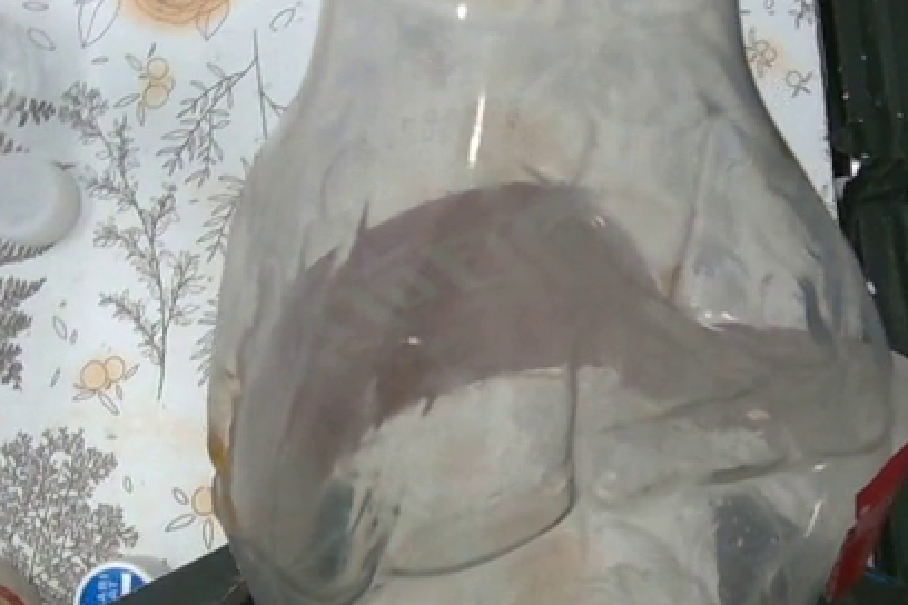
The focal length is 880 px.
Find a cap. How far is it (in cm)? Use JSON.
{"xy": [23, 194], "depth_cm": 30.5}
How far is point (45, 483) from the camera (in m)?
0.307
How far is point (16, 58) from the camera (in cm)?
32.0
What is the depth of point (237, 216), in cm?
31.4
